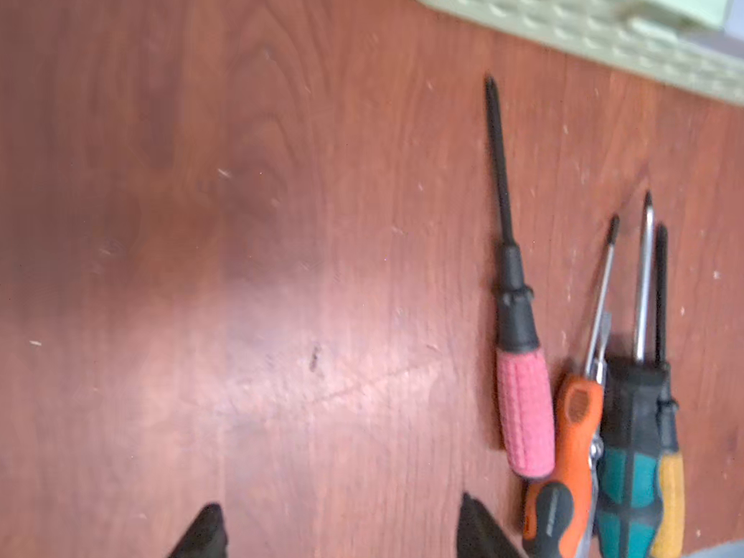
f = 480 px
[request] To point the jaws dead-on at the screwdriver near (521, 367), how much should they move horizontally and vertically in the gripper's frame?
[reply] To line the gripper up with the screwdriver near (521, 367) in its own frame, it should move 7.3 cm right and 5.0 cm down.
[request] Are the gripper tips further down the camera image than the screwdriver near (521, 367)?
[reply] Yes.
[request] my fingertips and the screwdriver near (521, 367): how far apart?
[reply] From the end effector fingertips to the screwdriver near (521, 367) it is 13.0 cm.
